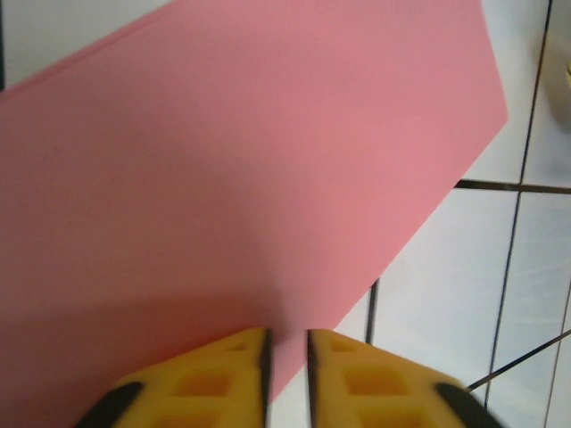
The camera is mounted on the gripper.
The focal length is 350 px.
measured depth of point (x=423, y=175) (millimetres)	123
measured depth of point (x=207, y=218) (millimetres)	82
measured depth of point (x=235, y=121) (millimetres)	82
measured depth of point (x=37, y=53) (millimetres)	60
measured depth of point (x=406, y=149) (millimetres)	117
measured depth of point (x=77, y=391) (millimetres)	72
